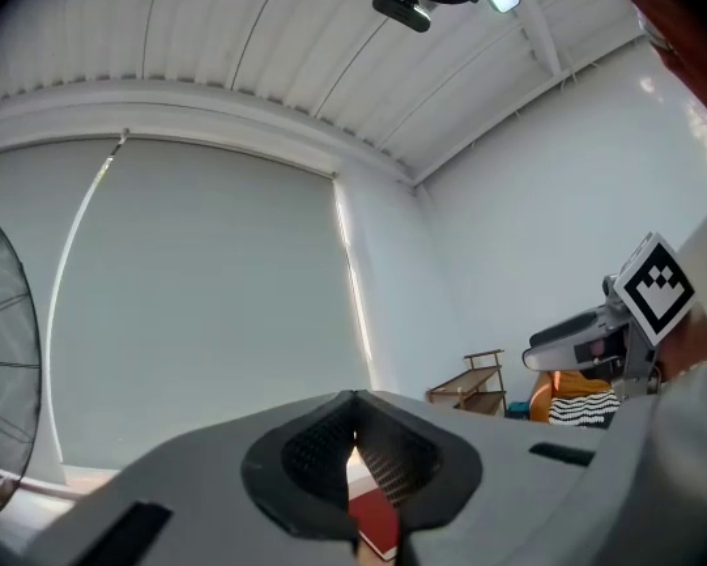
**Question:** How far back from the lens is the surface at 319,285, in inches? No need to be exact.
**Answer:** 48 inches.

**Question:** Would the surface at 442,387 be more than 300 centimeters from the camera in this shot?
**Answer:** No.

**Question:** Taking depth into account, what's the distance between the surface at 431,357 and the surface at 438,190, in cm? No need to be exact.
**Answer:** 177 centimeters.

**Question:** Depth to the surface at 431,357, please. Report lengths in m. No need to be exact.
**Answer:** 1.35 meters.

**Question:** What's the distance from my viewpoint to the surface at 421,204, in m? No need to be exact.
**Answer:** 2.17 meters.

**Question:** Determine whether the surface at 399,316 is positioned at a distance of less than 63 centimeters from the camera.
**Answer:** No.

